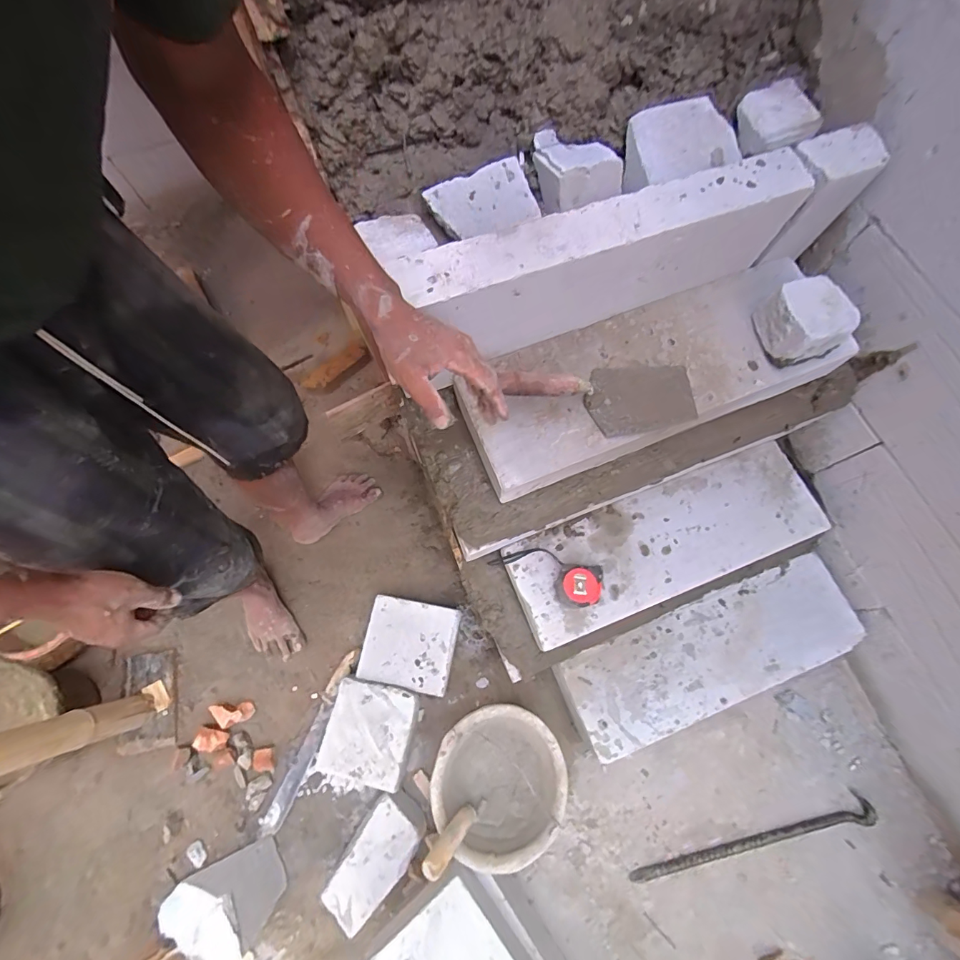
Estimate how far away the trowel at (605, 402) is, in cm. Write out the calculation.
Endpoints: (504, 394), (690, 384)
Real size ≈ 26.8 cm
Size in the image = √((690 − 504)² + (394 − 384)²) = 186 px
Focal length ≈ 430 px
Distance = focal length × real size ÷ size in the image = 430 × 26.8 ÷ 186 = 62.0 cm
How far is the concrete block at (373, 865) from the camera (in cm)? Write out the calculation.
Endpoints: (415, 802), (336, 922)
Real size ≈ 29.4 cm
Size in the image = √((415 − 336)² + (922 − 802)²) = 144 px
Distance = focal length × real size ÷ size in the image = 430 × 29.4 ÷ 144 = 87.8 cm
